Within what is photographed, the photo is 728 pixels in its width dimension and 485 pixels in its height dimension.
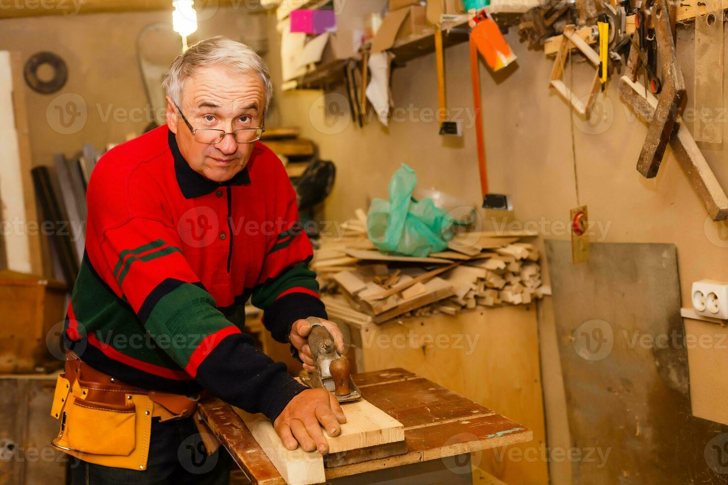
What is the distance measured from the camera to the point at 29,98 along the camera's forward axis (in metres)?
5.44

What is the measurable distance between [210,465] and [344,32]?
2928mm

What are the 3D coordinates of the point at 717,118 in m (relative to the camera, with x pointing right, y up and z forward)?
(1.15, 0.40, 2.11)

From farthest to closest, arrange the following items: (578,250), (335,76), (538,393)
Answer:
(335,76) → (538,393) → (578,250)

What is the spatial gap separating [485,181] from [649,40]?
1124 millimetres

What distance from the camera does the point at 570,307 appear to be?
2.88 m

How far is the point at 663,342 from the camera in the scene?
2.45 metres

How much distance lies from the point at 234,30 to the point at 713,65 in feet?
16.3

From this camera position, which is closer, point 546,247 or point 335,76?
point 546,247

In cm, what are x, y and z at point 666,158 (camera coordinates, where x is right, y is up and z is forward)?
(110, 31, 237)

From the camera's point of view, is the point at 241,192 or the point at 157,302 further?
the point at 241,192

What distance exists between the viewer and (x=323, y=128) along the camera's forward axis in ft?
17.7

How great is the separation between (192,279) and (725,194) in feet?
5.62

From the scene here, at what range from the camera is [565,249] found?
286cm

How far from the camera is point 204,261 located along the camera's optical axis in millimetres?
1883

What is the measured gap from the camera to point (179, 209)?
5.99 ft

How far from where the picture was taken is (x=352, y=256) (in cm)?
335

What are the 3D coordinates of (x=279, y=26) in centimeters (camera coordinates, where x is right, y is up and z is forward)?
(-68, 174, 524)

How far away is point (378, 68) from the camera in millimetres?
3840

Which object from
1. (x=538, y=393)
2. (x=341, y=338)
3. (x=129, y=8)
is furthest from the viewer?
(x=129, y=8)

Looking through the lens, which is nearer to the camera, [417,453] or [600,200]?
[417,453]

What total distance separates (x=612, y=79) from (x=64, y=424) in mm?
2298

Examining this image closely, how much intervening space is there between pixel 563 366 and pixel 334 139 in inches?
115
